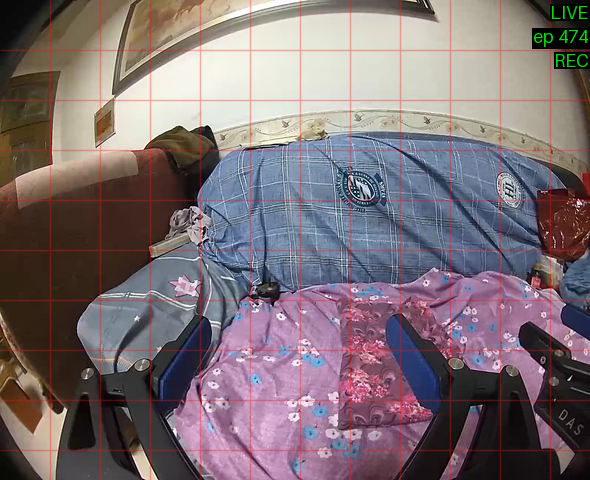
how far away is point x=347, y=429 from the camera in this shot About 25.0 centimeters.
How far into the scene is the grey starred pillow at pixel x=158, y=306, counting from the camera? About 40.9 centimeters.
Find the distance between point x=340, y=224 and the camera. About 61.7 centimeters.
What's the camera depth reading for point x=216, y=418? About 25.2 centimeters.
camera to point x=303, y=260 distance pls About 63.2 centimeters.
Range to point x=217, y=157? About 86.5 centimeters.
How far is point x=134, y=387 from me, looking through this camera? About 5.3 centimeters.
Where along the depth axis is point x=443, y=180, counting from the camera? About 53.8 centimeters.
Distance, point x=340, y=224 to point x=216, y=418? About 53.9 centimeters.
